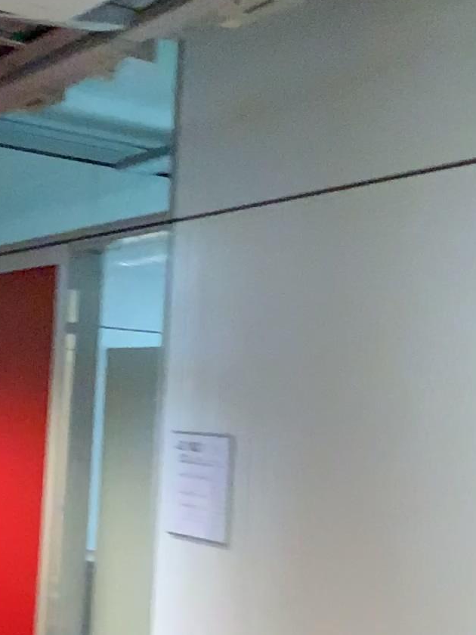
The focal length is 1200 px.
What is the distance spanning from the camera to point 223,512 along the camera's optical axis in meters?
2.32

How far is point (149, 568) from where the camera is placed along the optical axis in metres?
2.64

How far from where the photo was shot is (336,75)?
2136 mm

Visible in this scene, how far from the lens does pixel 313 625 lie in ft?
6.76

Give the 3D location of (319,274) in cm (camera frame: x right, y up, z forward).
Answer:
(14, 8, 213)

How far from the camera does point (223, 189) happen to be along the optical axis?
241cm

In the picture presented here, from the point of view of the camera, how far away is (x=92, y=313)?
2936 millimetres

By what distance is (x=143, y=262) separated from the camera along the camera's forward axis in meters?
2.86

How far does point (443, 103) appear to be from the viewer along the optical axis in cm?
192

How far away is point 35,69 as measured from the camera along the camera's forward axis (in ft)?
6.79
